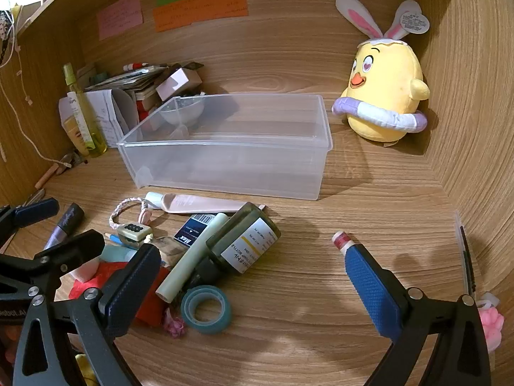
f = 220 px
1. Is it false or true that the yellow plush chick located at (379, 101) lies on the side of the blue tape roll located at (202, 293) opposite the left?
True.
2. If you tore the picture into two strips with a vertical tear separating the yellow plush chick from the blue tape roll, which strip would the yellow plush chick be on, the right or left strip?
Right.
3. Consider two claims. First: the yellow plush chick is farther from the lens than the blue tape roll. Second: the blue tape roll is farther from the lens than the yellow plush chick. Which one is correct, the first claim or the second claim?
The first claim.
4. If the blue tape roll and the yellow plush chick swapped places, would the blue tape roll look bigger to the camera afterward?
No.
